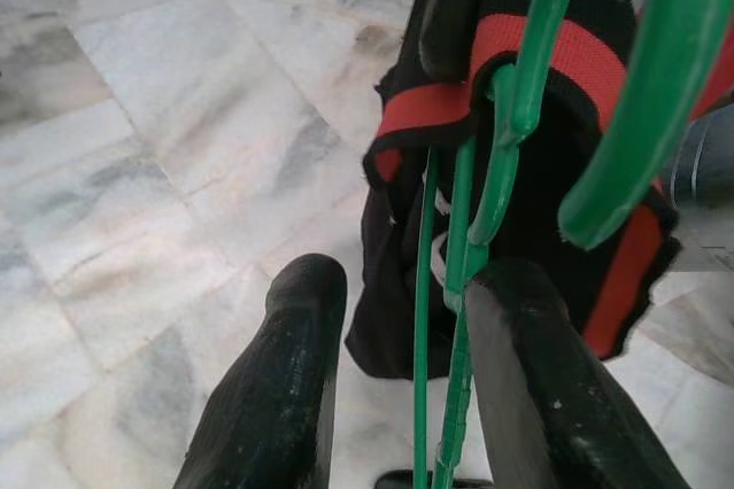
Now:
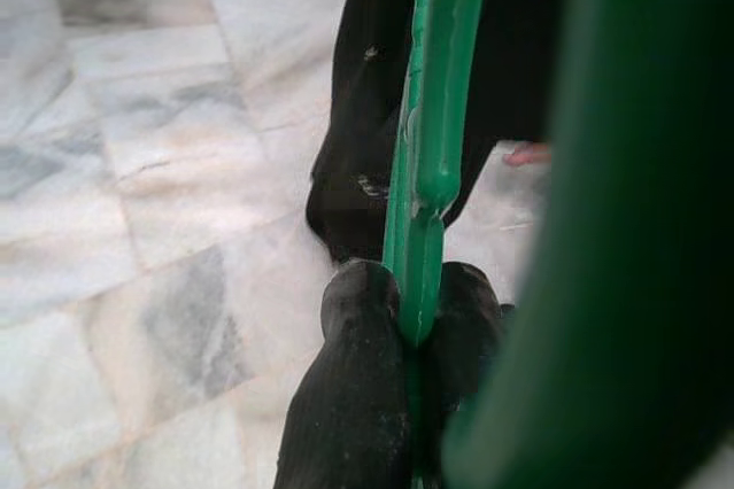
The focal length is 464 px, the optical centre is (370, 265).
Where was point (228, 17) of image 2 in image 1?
[122, 88]
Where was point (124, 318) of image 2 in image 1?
[96, 427]
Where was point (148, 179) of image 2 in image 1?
[84, 277]
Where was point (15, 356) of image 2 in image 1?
out of view
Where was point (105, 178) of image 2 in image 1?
[38, 288]
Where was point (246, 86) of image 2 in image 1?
[159, 154]
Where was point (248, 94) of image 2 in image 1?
[163, 161]
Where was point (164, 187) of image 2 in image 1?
[103, 280]
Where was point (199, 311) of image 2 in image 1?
[171, 397]
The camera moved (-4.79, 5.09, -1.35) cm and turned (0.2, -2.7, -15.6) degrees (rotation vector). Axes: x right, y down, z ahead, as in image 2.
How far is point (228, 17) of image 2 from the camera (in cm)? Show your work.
In image 1: (122, 88)
Lens distortion: small
Without the rotation = (122, 88) rotated by (-0.2, 2.7, 15.6) degrees = (204, 38)
Parallax in x = 204 - 228 = -24 px
Pixels from centre = 204 - 370 = -166 px
Depth = (focal length * move right - pixels from centre * move ahead) / parallax = (464 * (-4.79) - (-166) * (-1.35)) / (-24) = (-2222.56 - 224.1) / (-24) = -2446.66 / (-24) = 101.9 cm
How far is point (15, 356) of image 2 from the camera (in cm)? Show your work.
In image 1: out of view, so can't triangulate
Depth ~ 74.4 cm
